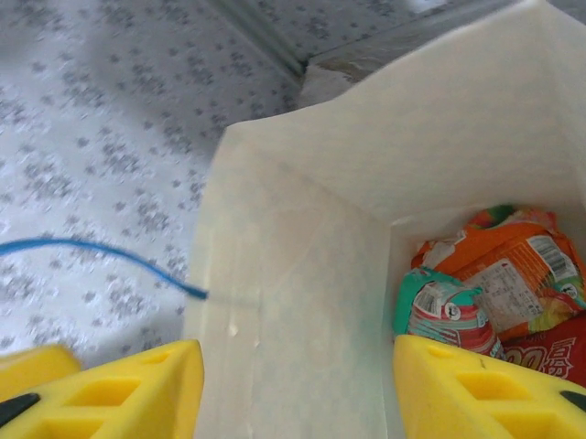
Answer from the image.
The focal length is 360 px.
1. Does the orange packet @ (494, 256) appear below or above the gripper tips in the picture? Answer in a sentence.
In the picture, the orange packet @ (494, 256) is above the gripper tips.
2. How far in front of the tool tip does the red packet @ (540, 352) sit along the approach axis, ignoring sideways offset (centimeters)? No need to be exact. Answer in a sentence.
The approach depth from the fingertips to the red packet @ (540, 352) is about 12 cm.
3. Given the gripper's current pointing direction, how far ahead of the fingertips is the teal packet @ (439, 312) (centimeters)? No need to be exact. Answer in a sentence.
Ignoring sideways offset, the teal packet @ (439, 312) is ahead of the fingertips along the approach axis by 12 cm.
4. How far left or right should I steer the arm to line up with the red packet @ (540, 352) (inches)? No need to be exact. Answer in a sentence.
To line the gripper up with the red packet @ (540, 352), it needs to move 7 in right.
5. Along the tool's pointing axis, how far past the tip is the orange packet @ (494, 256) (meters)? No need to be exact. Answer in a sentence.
Measured along the approach axis, the fingertips are short of the orange packet @ (494, 256) by 0.18 m.
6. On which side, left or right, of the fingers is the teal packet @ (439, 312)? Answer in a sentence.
Horizontally, the teal packet @ (439, 312) is offset from the gripper to the right.
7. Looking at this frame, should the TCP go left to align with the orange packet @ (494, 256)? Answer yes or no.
no
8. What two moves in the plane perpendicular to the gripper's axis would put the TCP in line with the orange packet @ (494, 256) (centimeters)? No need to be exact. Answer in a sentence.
The in-plane displacement from the gripper axis to the orange packet @ (494, 256) amounts to 16 cm right and 8 cm down.
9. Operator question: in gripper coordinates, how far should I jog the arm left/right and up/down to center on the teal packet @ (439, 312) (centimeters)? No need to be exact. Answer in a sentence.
The alignment correction needed for the teal packet @ (439, 312) in gripper coordinates is 10 cm right and 9 cm down.
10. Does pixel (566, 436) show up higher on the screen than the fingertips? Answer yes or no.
No.
